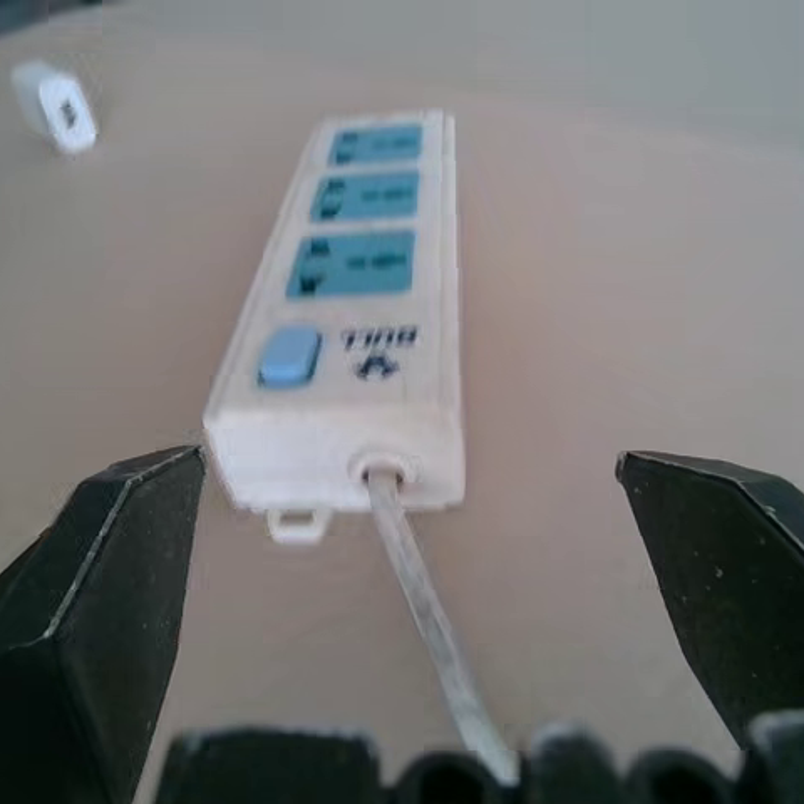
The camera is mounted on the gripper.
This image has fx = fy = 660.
Verify: width of the blue switch > 0.03 metres? No.
What is the Euclidean distance between the blue switch and the charger? Tell me briefly. Approximately 0.284 metres.
